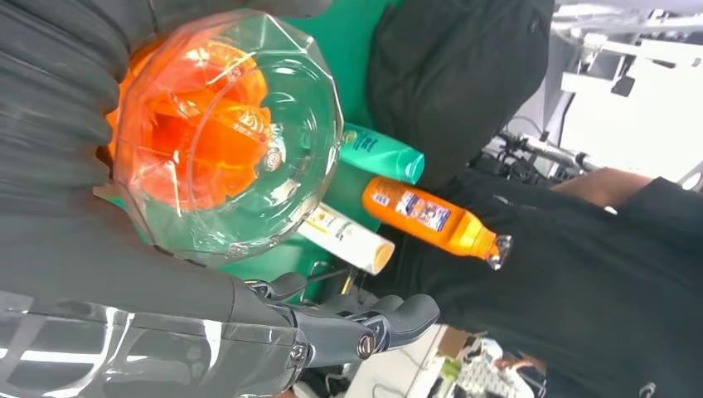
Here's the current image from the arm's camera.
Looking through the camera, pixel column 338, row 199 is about 24.7 inches away.
